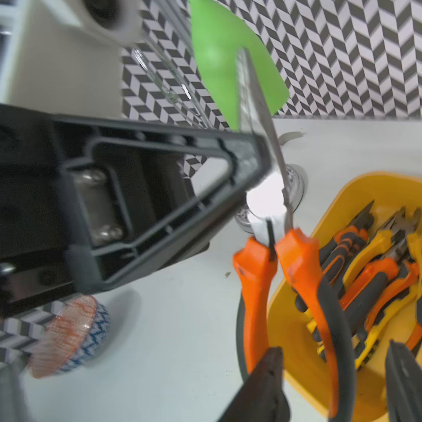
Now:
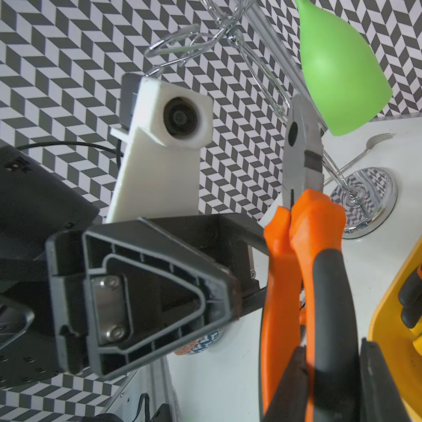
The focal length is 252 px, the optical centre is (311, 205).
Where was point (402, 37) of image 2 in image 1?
[310, 42]
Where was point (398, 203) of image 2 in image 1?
[303, 199]
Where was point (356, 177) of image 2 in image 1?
hidden
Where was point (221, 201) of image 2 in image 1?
hidden
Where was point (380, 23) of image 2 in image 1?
[292, 25]
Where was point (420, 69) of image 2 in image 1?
[327, 76]
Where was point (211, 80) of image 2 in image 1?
hidden
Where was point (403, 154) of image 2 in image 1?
[311, 153]
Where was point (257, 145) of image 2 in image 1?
hidden
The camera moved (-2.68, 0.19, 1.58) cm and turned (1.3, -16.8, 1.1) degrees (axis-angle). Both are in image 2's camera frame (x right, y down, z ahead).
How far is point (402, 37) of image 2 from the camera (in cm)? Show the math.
In image 1: (310, 42)
Lens distortion: small, but non-square pixels can throw off triangulation
Depth by eye ≈ 45.1 cm
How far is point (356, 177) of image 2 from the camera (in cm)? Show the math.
In image 1: hidden, so can't triangulate
Depth by eye ≈ 47.2 cm
